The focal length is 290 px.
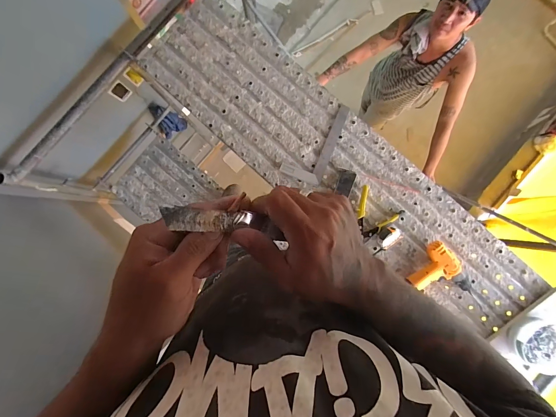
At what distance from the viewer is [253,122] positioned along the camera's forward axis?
0.987 metres

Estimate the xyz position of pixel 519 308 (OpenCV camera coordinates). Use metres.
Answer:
(0.809, 0.336, 0.958)

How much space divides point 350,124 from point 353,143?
0.068 meters

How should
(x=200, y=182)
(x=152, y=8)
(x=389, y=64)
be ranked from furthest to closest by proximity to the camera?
(x=389, y=64) > (x=200, y=182) > (x=152, y=8)

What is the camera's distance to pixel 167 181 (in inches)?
56.13

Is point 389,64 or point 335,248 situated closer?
point 335,248

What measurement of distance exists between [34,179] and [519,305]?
181.0cm

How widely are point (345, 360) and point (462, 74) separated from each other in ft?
5.086

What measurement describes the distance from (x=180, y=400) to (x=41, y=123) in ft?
4.044

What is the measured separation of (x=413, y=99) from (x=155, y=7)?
1.396m

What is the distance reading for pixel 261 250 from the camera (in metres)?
0.239

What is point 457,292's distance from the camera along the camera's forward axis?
95.2 centimetres

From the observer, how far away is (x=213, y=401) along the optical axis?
199mm

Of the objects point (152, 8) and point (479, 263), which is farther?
point (152, 8)

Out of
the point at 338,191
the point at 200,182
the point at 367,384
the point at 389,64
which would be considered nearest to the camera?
the point at 367,384

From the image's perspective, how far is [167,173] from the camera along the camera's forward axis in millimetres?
1426

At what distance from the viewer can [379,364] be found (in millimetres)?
225

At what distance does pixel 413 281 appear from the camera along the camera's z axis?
92.2cm

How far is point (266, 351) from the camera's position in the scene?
232 millimetres

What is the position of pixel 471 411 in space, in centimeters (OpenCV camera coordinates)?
(14.5, 15.2, 21.5)

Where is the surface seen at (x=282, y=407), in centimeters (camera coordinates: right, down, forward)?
(0.3, 13.0, 18.7)

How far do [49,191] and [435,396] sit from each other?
142.6 cm

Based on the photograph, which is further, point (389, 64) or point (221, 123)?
point (389, 64)
